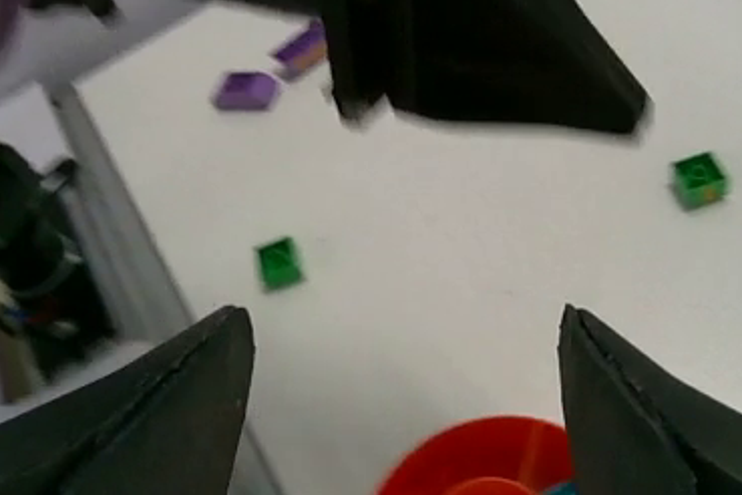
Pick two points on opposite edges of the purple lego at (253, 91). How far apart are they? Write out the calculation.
Real size: about 5.9 cm
Edge pixels: (218, 91), (278, 91)
Size in pixels = 278 - 218 = 60 px
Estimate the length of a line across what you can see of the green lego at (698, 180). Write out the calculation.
Real size: about 3.9 cm
Edge pixels: (674, 190), (723, 171)
Size in pixels = sqrt((723 - 674)^2 + (190 - 171)^2) = 53 px
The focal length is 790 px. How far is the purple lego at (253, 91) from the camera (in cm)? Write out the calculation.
Distance = focal length * real size / size in pixels = 790 * 5.9 / 60 = 77.7 cm
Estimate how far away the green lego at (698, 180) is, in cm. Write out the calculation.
Distance = focal length * real size / size in pixels = 790 * 3.9 / 53 = 58.1 cm
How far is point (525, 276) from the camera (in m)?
0.59
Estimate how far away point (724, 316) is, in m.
0.53
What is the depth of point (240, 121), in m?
0.77
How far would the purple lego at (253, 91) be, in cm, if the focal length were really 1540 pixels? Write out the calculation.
Distance = focal length * real size / size in pixels = 1540 * 5.9 / 60 = 151.4 cm
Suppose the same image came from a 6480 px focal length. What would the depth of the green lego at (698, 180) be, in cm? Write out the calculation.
Distance = focal length * real size / size in pixels = 6480 * 3.9 / 53 = 476.8 cm
